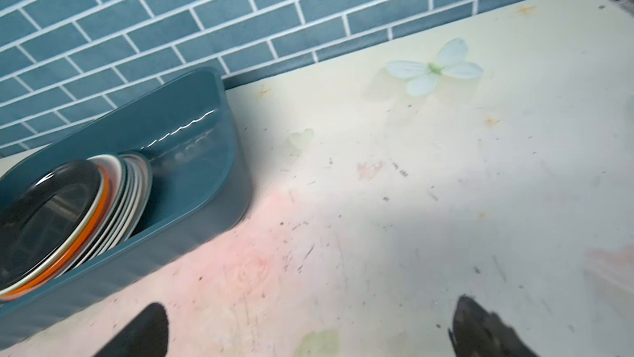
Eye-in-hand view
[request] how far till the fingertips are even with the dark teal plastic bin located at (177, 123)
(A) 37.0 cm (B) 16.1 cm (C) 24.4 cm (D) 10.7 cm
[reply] A
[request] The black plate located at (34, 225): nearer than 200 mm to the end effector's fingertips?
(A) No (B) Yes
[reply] A
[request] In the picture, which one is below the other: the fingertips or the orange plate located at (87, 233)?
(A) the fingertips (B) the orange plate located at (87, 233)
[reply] A
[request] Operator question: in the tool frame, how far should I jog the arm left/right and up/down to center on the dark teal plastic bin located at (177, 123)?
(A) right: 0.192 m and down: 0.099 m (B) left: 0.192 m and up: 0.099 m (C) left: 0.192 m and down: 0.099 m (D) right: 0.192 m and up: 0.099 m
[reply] C
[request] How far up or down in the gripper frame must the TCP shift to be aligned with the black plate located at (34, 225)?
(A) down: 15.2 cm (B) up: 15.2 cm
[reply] A
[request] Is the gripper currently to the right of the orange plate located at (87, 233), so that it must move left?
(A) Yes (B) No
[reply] A
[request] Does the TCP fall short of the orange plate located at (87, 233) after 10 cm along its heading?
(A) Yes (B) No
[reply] A
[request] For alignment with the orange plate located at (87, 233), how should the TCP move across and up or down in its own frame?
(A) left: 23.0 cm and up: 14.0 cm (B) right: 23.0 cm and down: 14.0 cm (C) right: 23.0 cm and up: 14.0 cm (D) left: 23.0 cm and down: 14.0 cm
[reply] D
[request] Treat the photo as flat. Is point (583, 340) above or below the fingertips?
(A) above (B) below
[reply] B
